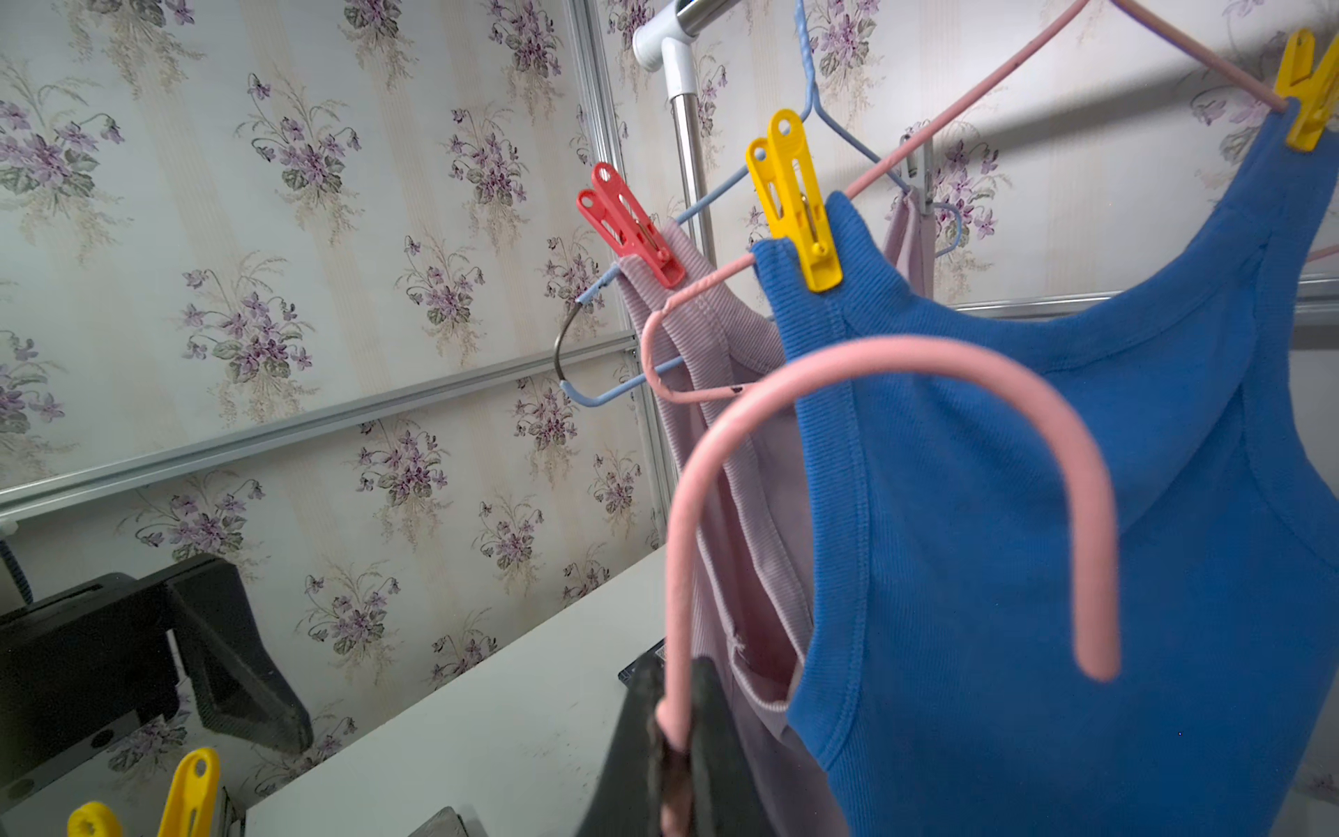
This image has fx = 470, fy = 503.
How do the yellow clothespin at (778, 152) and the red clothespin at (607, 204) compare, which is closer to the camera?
The yellow clothespin
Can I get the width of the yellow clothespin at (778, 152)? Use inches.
Approx. 0.8 inches
